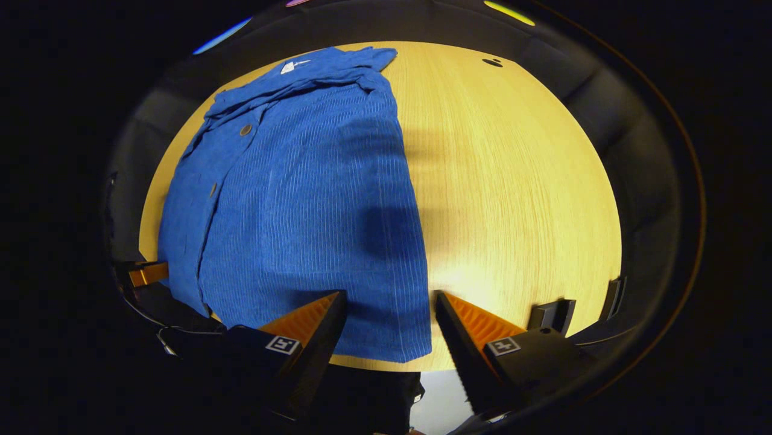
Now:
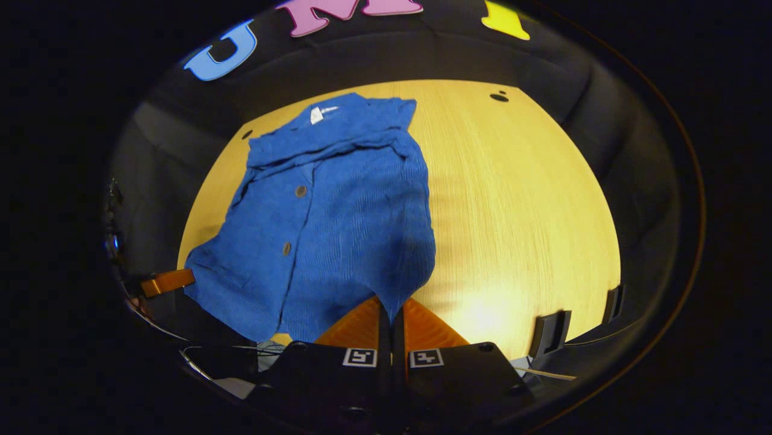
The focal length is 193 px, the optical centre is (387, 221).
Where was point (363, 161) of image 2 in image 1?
[321, 95]
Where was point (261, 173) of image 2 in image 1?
[217, 122]
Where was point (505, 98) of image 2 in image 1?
[500, 64]
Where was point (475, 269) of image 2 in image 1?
[450, 223]
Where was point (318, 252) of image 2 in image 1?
[242, 194]
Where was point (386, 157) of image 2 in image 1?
[348, 92]
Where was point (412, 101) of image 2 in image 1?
[392, 50]
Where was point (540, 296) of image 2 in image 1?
[539, 277]
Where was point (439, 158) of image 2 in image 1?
[412, 95]
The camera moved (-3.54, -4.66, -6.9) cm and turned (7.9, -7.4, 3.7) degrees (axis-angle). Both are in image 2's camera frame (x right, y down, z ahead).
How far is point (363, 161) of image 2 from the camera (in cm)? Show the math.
Same point in image 1: (321, 95)
Lens distortion: too large to triangulate
Estimated depth ~ 31.1 cm
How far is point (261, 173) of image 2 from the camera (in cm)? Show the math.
Same point in image 1: (217, 122)
Lens distortion: too large to triangulate
Estimated depth ~ 34.0 cm
